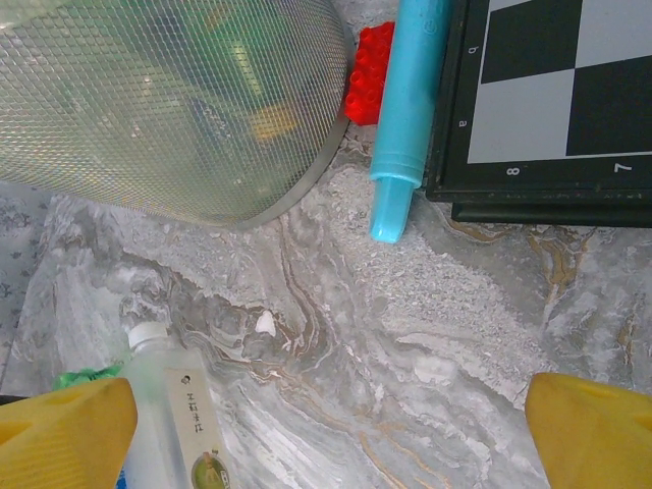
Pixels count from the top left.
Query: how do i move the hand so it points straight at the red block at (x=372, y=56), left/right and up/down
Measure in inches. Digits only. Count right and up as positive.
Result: 1.2, 2.9
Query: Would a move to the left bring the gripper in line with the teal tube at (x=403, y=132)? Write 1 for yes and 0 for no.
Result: 0
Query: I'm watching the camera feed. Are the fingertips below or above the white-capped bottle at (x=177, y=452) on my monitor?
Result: above
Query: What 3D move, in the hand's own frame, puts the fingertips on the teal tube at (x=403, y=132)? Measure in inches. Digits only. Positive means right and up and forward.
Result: 1.7, 1.3, 6.4
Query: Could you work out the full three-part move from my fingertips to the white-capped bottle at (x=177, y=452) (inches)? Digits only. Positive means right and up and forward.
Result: -3.9, -6.5, 4.3
